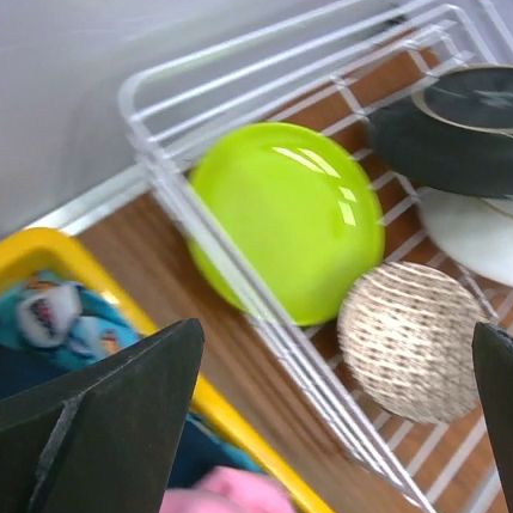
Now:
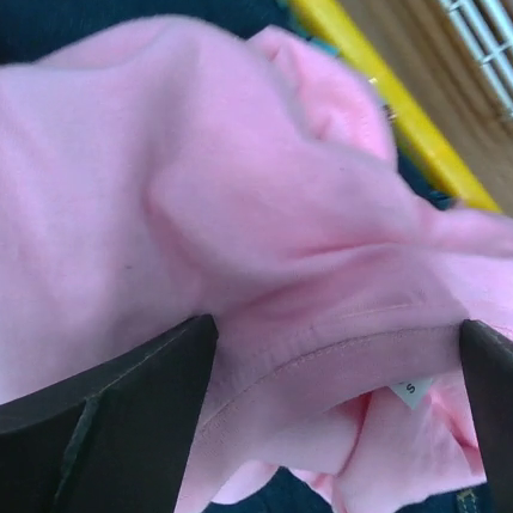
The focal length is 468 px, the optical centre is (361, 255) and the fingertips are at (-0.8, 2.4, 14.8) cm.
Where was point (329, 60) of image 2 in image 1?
[256, 479]
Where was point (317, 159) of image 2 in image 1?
out of view
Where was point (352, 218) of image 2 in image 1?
out of view
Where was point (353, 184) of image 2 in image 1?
out of view
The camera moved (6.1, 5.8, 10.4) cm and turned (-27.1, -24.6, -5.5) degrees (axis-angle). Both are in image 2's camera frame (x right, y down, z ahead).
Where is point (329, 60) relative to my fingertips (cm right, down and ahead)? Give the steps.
Match in image 1: (256, 479)
Lens distortion: small
With the camera's turn undone = (256, 479) rotated by (27.1, 24.6, 5.5) degrees = (455, 239)
Disparity in y = 239 - 60 = 179 px
Pixels from centre = 239 - 255 = -16 px
Depth = (focal length · move down - pixels from centre · move ahead) / disparity = (468 · 5.8 - (-16) · 10.4) / 179 = (2714.4 - (-166.4)) / 179 = 2880.8 / 179 = 16.1 cm
Right of the camera = (x - centre x) · depth / focal length = (329 - 361) · 16.1 / 468 = -1.1 cm
Down from the camera = (y - centre y) · depth / focal length = (60 - 255) · 16.1 / 468 = -6.7 cm
Offset = (right, down, depth) - fingertips = (-1.1, -6.7, 16.1) - (-0.8, 2.4, 14.8) = (-0.3, -9.1, 1.3) cm
Between the fingers? no
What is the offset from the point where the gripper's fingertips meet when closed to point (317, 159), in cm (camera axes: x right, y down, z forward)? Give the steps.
Match in image 1: out of view, so can't triangulate
Estimated depth ≈ 13.1 cm
Right of the camera = (x - centre x) · depth / focal length = (317 - 361) · 13.1 / 468 = -1.2 cm
Down from the camera = (y - centre y) · depth / focal length = (159 - 255) · 13.1 / 468 = -2.7 cm
Offset = (right, down, depth) - fingertips = (-1.2, -2.7, 13.1) - (-0.8, 2.4, 14.8) = (-0.4, -5.1, -1.7) cm
Between the fingers? no
